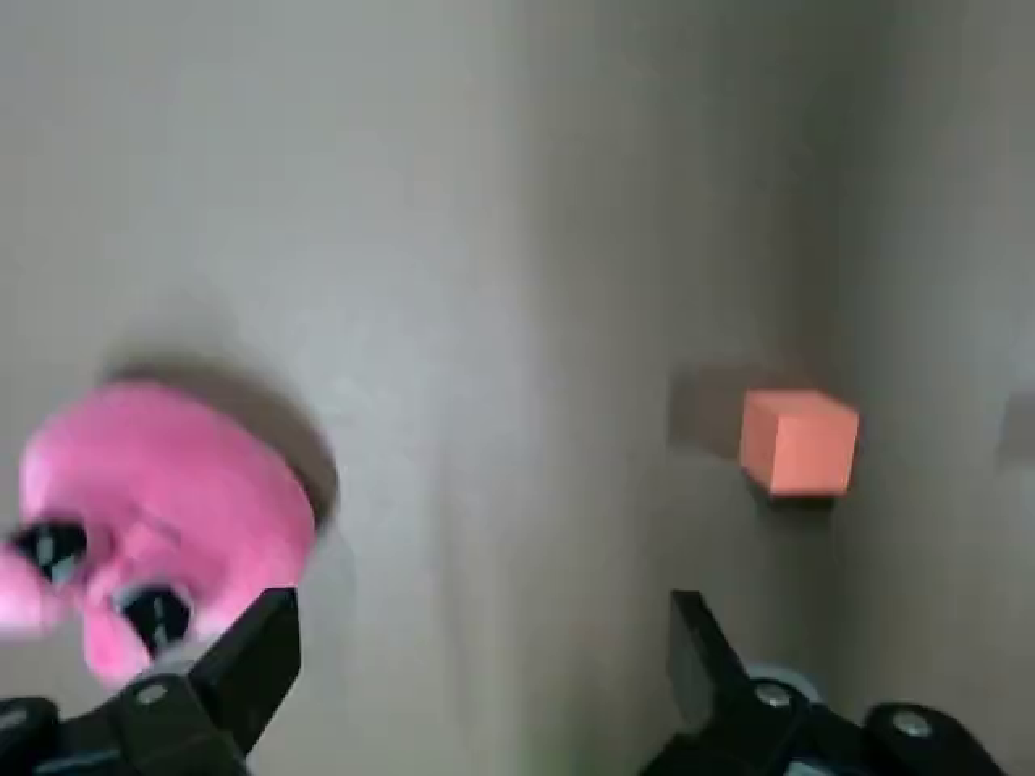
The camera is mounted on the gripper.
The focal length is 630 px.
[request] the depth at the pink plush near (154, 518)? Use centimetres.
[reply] 37.7cm
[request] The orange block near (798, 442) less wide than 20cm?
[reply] yep
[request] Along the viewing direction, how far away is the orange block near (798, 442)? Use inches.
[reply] 18.0in
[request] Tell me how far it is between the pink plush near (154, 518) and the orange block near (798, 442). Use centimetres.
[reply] 43.3cm
